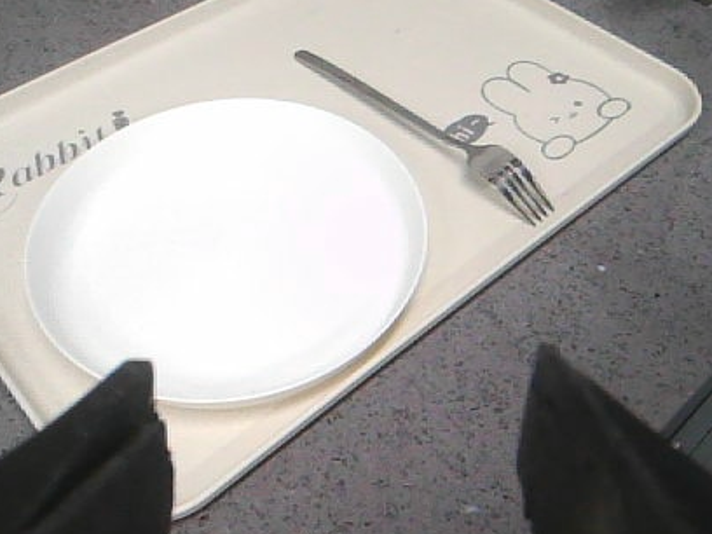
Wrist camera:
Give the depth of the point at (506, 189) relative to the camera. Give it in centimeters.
roughly 42.0 cm
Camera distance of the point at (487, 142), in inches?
roughly 17.9 in
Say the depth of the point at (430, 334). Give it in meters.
roughly 0.381 m
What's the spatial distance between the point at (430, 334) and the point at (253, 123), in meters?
roughly 0.154 m
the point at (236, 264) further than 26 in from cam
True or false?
false
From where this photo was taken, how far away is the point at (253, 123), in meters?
roughly 0.450 m
